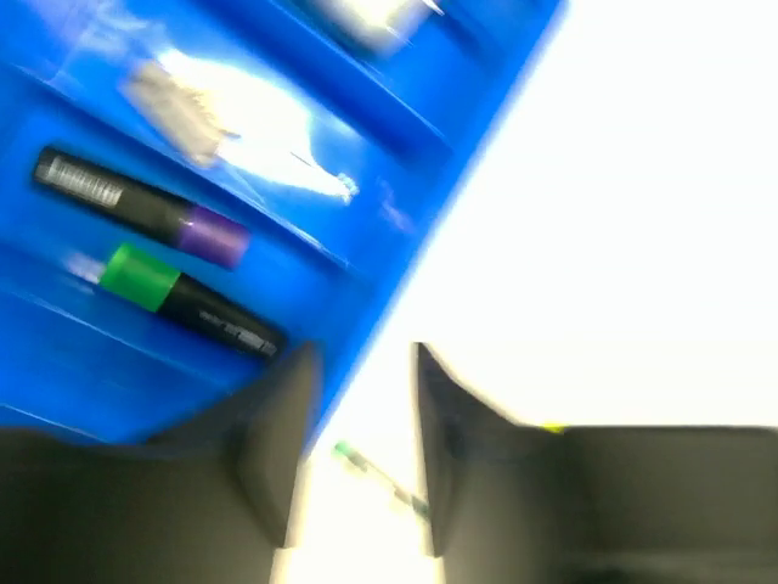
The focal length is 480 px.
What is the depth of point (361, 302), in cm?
24.7
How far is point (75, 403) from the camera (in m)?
0.27
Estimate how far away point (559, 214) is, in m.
0.35
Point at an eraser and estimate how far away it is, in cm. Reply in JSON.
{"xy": [170, 104], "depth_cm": 23.2}
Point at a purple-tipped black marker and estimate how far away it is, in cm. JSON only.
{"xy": [140, 207], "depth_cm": 24.4}
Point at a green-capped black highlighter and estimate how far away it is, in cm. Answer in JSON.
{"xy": [182, 298], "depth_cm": 26.0}
